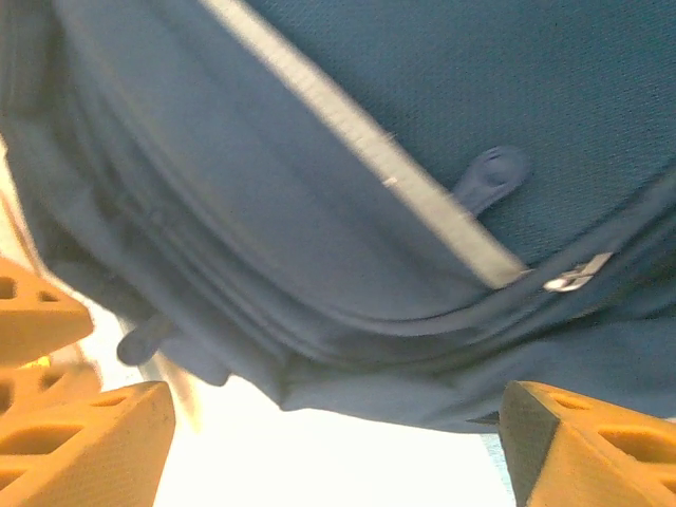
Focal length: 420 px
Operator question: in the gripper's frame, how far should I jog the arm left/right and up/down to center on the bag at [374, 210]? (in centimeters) right: 1.0 cm; up: 2.8 cm
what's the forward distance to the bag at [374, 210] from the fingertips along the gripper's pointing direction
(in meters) ~0.047 m
